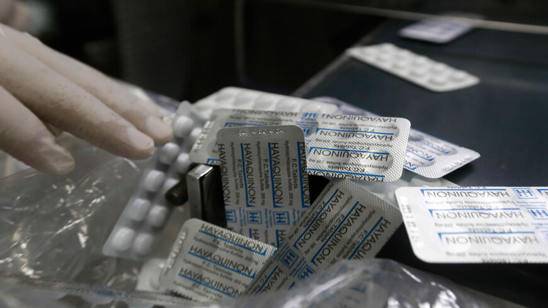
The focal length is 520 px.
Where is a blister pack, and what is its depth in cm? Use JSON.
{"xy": [324, 141], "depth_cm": 26.1}
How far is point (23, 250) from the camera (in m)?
0.28
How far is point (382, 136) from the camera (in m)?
0.26
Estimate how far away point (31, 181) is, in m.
0.29
